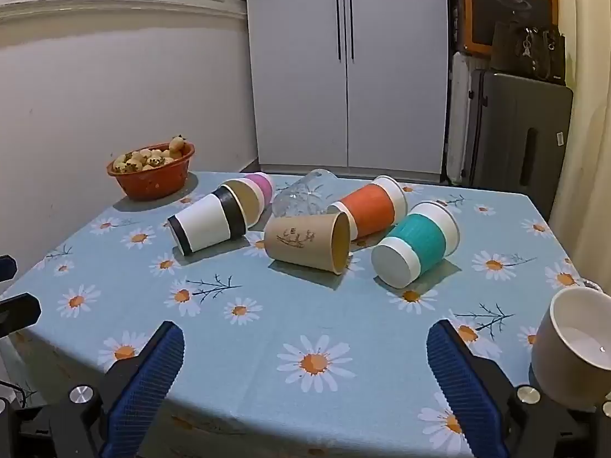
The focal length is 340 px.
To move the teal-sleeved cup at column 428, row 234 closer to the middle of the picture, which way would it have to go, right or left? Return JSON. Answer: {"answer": "left"}
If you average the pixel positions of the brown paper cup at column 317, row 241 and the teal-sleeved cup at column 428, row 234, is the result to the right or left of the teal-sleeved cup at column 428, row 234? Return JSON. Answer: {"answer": "left"}
